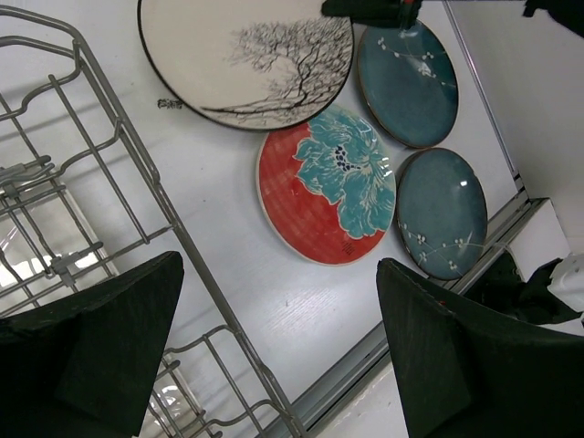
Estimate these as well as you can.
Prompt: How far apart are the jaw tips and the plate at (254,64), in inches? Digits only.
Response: 11.0

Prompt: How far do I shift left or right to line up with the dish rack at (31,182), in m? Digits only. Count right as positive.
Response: -0.217

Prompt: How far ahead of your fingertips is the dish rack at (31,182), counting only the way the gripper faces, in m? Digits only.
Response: 0.134

